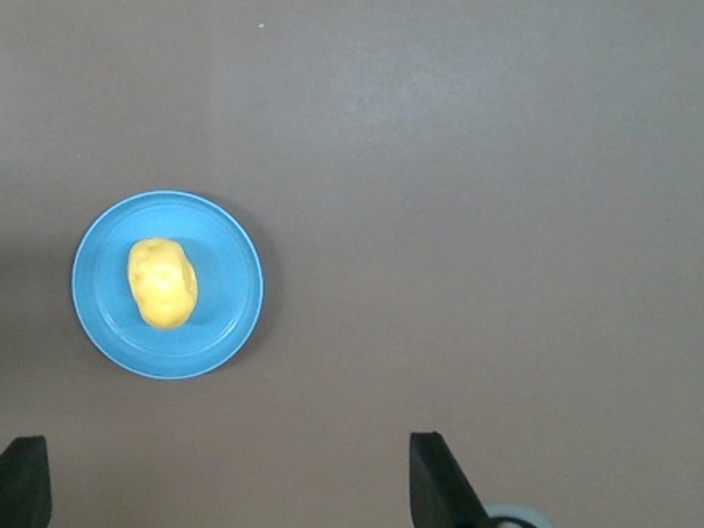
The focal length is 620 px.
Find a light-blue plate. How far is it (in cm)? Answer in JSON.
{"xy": [219, 249], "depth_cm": 63.9}
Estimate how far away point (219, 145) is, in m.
0.634
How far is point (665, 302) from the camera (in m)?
0.636
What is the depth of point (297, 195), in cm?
63.7
